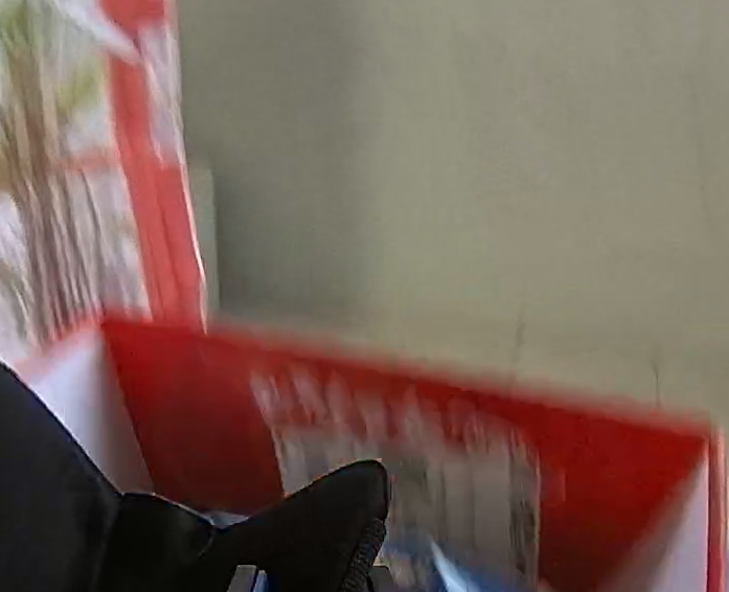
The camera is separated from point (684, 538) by 11 in.
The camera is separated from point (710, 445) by 11 in.
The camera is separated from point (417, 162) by 63 in.
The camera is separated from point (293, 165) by 66 in.
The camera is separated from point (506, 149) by 60 in.
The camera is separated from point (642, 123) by 56 in.
